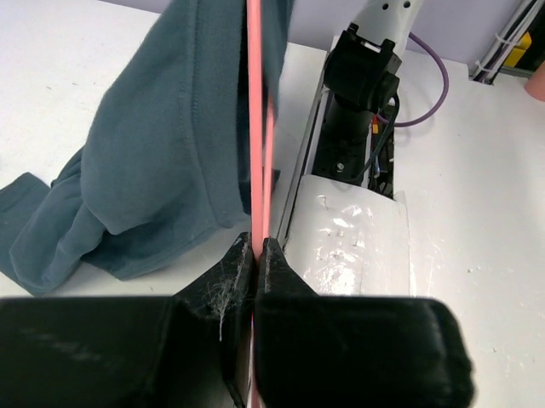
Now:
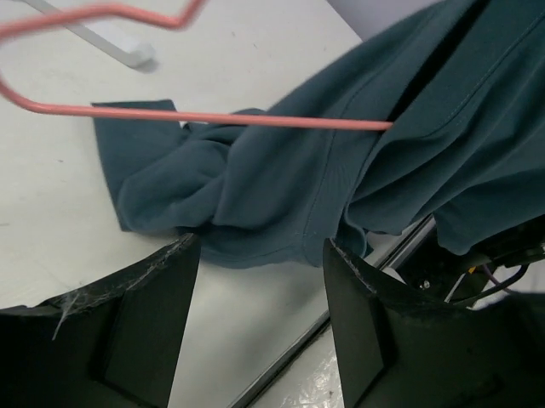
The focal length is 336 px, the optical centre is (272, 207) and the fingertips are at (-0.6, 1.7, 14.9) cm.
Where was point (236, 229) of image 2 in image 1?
[141, 227]
